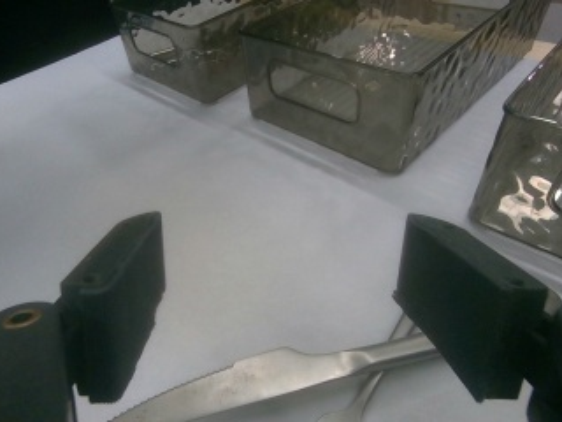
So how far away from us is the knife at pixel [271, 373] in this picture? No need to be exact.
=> 16 cm.
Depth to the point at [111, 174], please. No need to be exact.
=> 31 cm.
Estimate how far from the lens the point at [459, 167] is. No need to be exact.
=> 28 cm.
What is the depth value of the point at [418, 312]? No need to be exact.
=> 10 cm.
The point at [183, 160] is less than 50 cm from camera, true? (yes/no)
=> Yes.
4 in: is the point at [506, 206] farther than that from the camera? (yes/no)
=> Yes.
